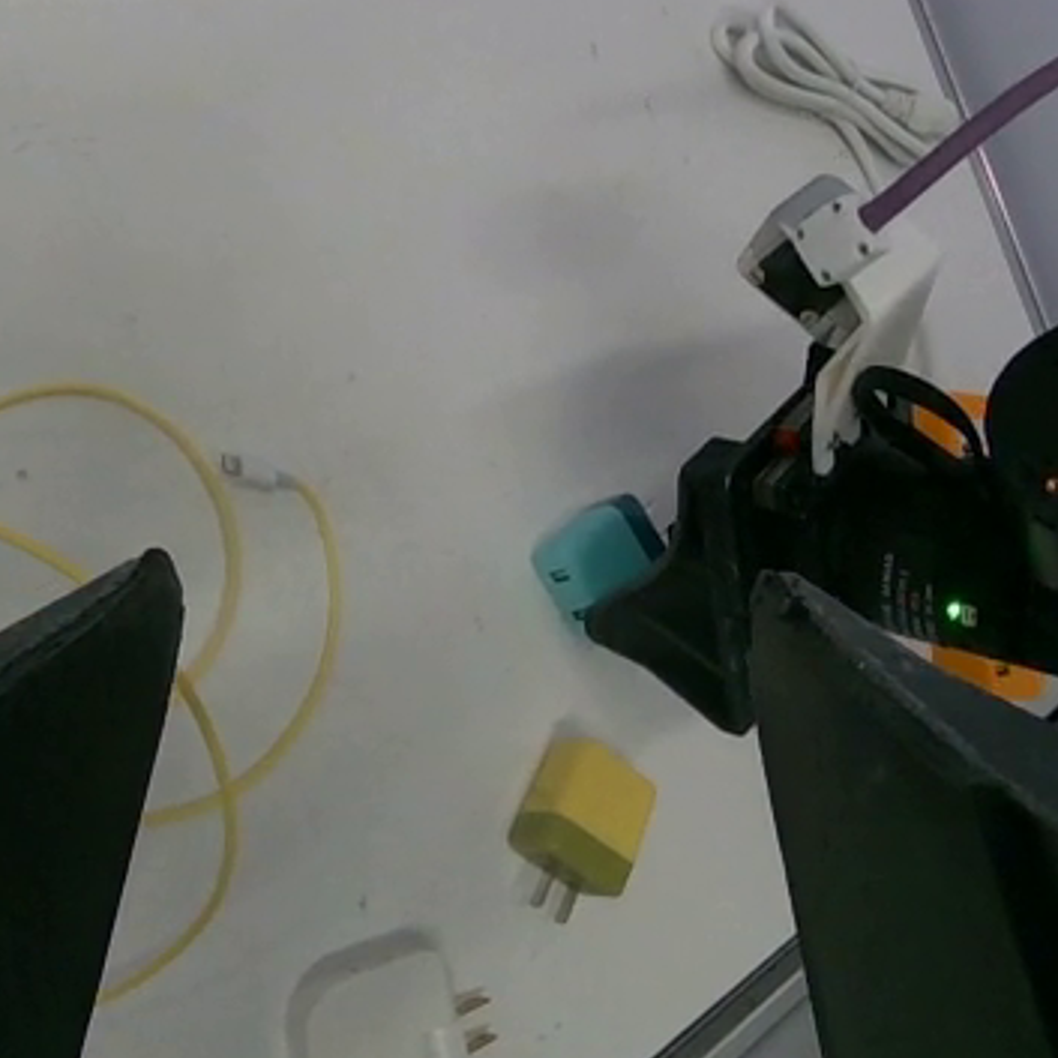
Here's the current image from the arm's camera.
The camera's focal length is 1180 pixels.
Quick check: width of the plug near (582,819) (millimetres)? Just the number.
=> 45
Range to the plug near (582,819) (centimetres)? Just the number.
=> 42.0
